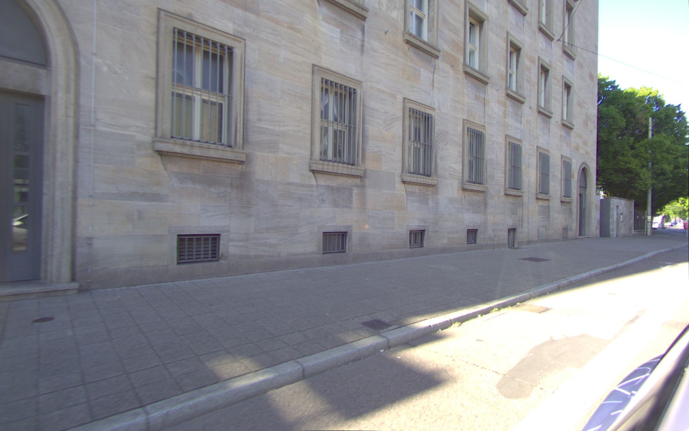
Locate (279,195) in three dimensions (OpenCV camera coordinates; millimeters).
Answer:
(-1344, -341, 7848)

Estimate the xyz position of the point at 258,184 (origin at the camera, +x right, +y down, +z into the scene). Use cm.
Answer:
(-171, -55, 754)

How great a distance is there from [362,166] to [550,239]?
13.6m

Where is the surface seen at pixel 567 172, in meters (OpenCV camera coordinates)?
(12.59, -2.03, 19.66)

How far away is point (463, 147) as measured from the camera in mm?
12787

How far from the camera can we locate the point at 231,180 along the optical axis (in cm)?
712

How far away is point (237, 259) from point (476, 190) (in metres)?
9.60

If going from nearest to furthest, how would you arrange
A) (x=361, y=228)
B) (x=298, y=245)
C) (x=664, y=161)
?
(x=298, y=245)
(x=361, y=228)
(x=664, y=161)

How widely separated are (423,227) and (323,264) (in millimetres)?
4066

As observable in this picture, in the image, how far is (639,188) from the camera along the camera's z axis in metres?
30.1

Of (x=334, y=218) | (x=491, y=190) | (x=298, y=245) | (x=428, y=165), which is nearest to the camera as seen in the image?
(x=298, y=245)

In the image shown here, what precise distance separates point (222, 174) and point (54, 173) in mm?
2595

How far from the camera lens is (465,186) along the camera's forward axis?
12.8 m

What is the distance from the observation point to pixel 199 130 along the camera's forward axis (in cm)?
702

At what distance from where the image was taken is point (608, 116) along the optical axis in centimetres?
2943

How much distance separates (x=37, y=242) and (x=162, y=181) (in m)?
2.00

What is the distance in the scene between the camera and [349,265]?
883 cm

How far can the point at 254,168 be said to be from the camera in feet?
24.5

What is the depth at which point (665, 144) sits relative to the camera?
29981 mm

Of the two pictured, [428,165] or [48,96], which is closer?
[48,96]

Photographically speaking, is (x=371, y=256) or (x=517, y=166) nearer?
(x=371, y=256)

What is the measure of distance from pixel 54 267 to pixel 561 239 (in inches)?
828

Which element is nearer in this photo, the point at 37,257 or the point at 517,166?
the point at 37,257
